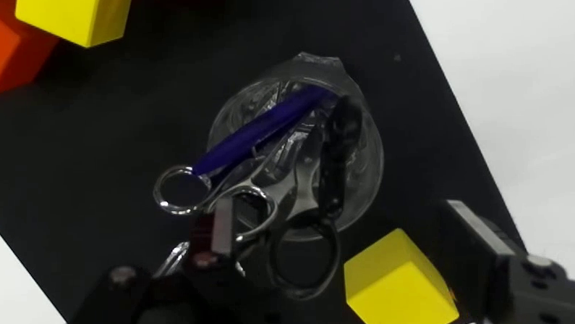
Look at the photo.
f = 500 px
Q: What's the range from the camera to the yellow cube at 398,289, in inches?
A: 12.3 inches
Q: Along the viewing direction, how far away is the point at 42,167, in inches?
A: 14.8 inches
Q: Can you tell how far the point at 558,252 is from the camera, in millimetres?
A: 350 millimetres
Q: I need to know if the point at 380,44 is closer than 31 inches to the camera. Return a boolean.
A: true
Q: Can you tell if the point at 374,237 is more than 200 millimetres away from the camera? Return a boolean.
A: true
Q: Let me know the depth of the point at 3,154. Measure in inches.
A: 14.8 inches
